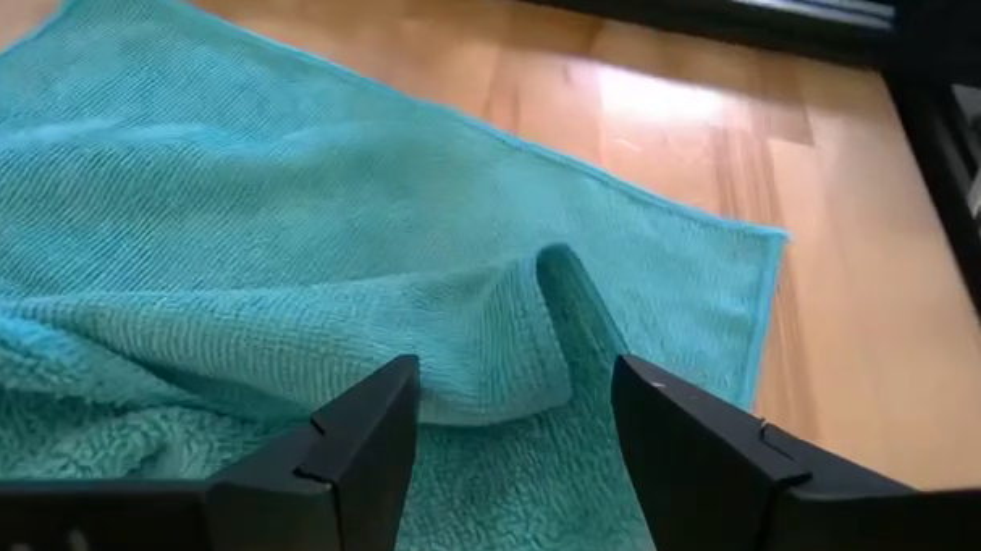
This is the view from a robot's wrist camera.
Prompt: To center the teal towel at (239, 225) on the gripper's axis, what sideways and vertical motion is required?
Response: 8.5 centimeters to the left; 1.9 centimeters up

Prompt: From this vantage point, how far off is the teal towel?
Response: 17.0 centimeters

